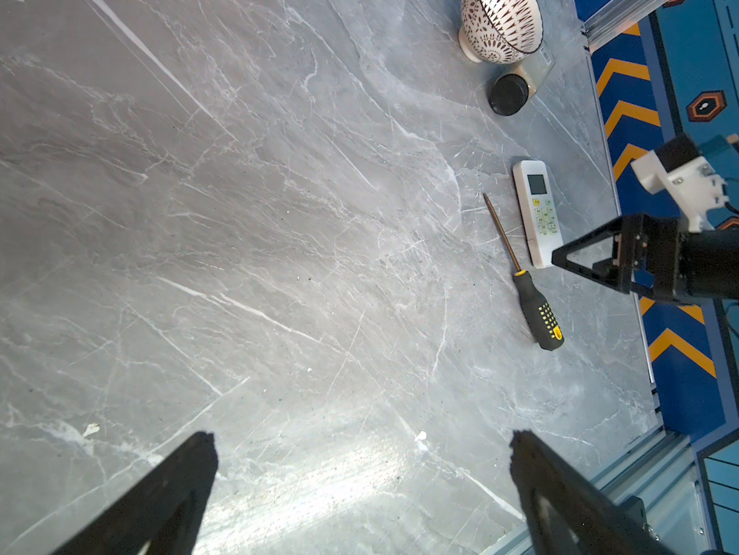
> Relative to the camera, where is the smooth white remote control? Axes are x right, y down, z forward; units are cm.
(21.8, -12.0, 40.5)
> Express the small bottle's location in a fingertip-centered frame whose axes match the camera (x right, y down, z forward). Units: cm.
(18.7, -26.2, 27.8)
